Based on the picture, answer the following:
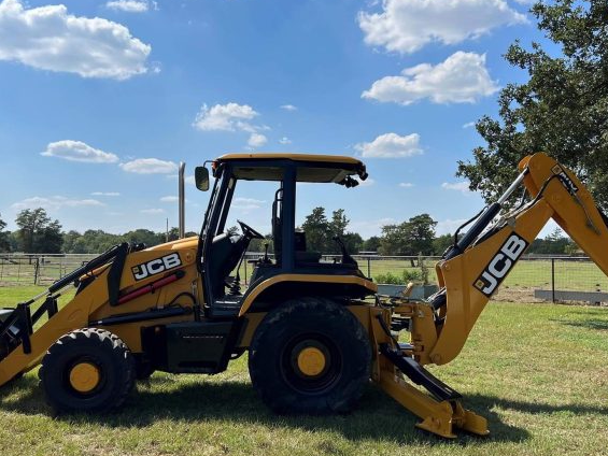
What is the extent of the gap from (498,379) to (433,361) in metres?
1.74

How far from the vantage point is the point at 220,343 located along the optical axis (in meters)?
5.87

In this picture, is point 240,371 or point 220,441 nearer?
point 220,441

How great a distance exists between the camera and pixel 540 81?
13.9 m

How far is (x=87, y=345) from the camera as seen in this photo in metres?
5.60

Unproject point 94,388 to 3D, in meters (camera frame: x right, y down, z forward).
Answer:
(-2.04, 1.56, 5.57)

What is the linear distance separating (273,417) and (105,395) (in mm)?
1635

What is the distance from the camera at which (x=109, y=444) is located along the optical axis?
4807 mm

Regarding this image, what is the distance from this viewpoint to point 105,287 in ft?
20.1

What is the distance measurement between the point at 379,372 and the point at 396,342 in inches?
17.1

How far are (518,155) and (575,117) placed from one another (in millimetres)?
2289

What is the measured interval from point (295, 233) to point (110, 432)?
254 cm

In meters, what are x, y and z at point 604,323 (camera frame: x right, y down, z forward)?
(6.70, 2.13, 13.09)

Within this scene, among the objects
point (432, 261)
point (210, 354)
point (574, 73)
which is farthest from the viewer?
point (432, 261)

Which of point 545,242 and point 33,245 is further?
point 33,245

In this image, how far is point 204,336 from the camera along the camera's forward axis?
587 cm

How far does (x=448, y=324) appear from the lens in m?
6.12

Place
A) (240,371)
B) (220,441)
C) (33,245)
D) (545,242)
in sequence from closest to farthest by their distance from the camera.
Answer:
(220,441), (240,371), (545,242), (33,245)

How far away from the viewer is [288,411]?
555cm

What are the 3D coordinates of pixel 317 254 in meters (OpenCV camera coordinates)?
(0.14, 0.27, 5.96)

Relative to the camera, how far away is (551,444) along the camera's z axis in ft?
16.0

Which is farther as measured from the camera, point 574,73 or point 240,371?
point 574,73

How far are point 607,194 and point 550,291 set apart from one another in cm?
661
